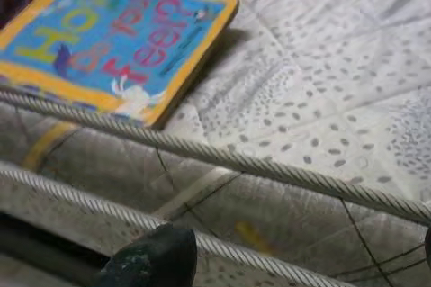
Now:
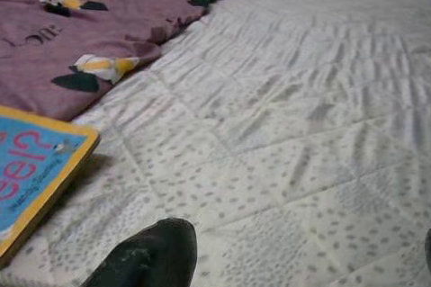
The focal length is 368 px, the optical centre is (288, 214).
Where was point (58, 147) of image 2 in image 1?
[199, 15]
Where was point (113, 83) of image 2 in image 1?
out of view
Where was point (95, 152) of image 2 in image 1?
[232, 25]
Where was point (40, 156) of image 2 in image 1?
[183, 24]
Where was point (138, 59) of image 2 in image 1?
out of view
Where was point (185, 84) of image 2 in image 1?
out of view
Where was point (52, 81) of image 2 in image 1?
out of view
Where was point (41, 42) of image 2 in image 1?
out of view
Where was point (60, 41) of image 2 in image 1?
out of view
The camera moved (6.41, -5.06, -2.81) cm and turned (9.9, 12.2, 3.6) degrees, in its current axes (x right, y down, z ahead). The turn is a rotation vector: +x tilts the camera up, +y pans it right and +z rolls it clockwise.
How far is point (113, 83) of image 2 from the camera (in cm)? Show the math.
Same point in image 1: out of view, so can't triangulate
Depth ≈ 51.7 cm
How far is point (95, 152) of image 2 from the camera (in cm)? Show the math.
Same point in image 1: (232, 25)
Lens distortion: small
With the camera's turn undone = (232, 25) rotated by (-9.9, -12.2, -3.6) degrees = (145, 97)
Disparity in y = 97 − 152 = -55 px
Pixels from centre = 97 − 214 = -117 px
Depth = (focal length × move down − pixels from centre × move ahead) / disparity = (368 × (-5.06) − (-117) × (-2.81)) / (-55) = (-1862.08 − 328.77) / (-55) = -2190.85 / (-55) = 39.8 cm
